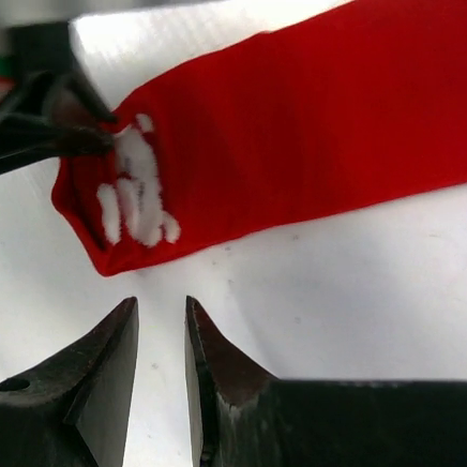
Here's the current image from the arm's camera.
Straight-line range from the fingertips to the red sock at (x=316, y=140): 0.10 m.
